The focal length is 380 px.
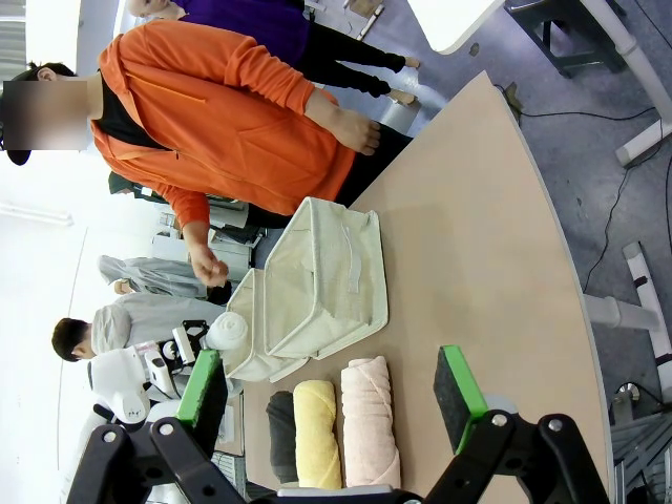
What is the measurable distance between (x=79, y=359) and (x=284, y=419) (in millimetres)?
1163

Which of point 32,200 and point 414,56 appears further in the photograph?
point 32,200

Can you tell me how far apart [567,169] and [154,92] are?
1.33 meters

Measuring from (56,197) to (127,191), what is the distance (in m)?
3.21

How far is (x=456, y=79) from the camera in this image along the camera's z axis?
181.0 centimetres

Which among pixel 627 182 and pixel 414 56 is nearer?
pixel 627 182

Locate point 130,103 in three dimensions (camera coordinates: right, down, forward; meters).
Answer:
(-0.433, -0.328, 0.672)

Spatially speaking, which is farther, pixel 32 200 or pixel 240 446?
pixel 32 200

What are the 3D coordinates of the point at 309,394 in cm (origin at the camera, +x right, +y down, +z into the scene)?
(-5.1, 25.1, 67.9)

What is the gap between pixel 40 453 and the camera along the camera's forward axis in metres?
3.26

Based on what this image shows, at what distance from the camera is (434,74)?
6.536 feet

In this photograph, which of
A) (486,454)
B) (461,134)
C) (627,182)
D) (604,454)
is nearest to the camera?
(486,454)

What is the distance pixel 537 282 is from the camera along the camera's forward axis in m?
0.37

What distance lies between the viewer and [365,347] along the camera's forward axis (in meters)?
0.64

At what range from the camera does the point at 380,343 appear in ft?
1.99

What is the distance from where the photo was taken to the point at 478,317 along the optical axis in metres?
0.44

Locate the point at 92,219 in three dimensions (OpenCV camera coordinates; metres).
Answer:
(-3.629, -0.587, 4.843)

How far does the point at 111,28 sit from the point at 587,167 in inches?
148.32

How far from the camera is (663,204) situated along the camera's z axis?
85.4 centimetres

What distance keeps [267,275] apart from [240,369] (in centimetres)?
24.4

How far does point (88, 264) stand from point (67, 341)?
421.5 centimetres

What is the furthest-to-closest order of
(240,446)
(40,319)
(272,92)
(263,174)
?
1. (40,319)
2. (240,446)
3. (263,174)
4. (272,92)

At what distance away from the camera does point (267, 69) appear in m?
0.69
